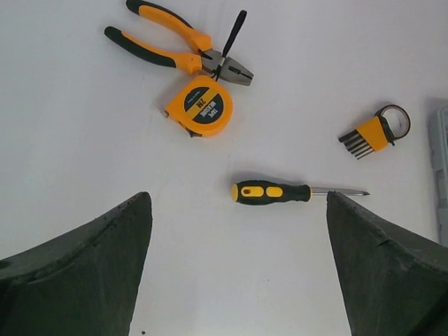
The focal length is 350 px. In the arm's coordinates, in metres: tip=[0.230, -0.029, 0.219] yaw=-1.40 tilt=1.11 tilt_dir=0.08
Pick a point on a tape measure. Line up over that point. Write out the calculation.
Tape measure: at (202, 108)
Spot straight below the gripper: (206, 222)
Error right in the picture ≈ -0.008 m
Error up in the picture ≈ 0.114 m
Picture right, in the arm's axes = (cos(yaw), sin(yaw)) = (cos(-1.40), sin(-1.40)) = (0.170, -0.985)
Picture up, in the arm's axes = (-sin(yaw), cos(yaw)) = (0.985, 0.170)
Move = error right · picture right + error up · picture up = -0.008 · (0.170, -0.985) + 0.114 · (0.985, 0.170) = (0.111, 0.027) m
New position = tip + move = (0.230, -0.029) + (0.111, 0.027) = (0.341, -0.002) m
Length of the move = √(0.111² + 0.027²) = 0.114 m
Lined up before the move (within 0.02 m)? 0.114 ≥ 0.02, so no
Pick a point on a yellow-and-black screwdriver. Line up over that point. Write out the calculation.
Yellow-and-black screwdriver: at (251, 192)
Spot straight below the gripper: (206, 222)
Error right in the picture ≈ 0.042 m
Error up in the picture ≈ 0.027 m
Picture right, in the arm's axes = (cos(yaw), sin(yaw)) = (cos(-1.40), sin(-1.40)) = (0.170, -0.985)
Picture up, in the arm's axes = (-sin(yaw), cos(yaw)) = (0.985, 0.170)
Move = error right · picture right + error up · picture up = 0.042 · (0.170, -0.985) + 0.027 · (0.985, 0.170) = (0.034, -0.037) m
New position = tip + move = (0.230, -0.029) + (0.034, -0.037) = (0.264, -0.066) m
Length of the move = √(0.034² + (-0.037)²) = 0.050 m
Lined up before the move (within 0.02 m)? 0.050 ≥ 0.02, so no
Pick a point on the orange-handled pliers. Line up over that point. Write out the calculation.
Orange-handled pliers: at (204, 59)
Spot straight below the gripper: (206, 222)
Error right in the picture ≈ -0.006 m
Error up in the picture ≈ 0.171 m
Picture right, in the arm's axes = (cos(yaw), sin(yaw)) = (cos(-1.40), sin(-1.40)) = (0.170, -0.985)
Picture up, in the arm's axes = (-sin(yaw), cos(yaw)) = (0.985, 0.170)
Move = error right · picture right + error up · picture up = -0.006 · (0.170, -0.985) + 0.171 · (0.985, 0.170) = (0.167, 0.035) m
New position = tip + move = (0.230, -0.029) + (0.167, 0.035) = (0.397, 0.006) m
Length of the move = √(0.167² + 0.035²) = 0.171 m
Lined up before the move (within 0.02 m)? 0.171 ≥ 0.02, so no
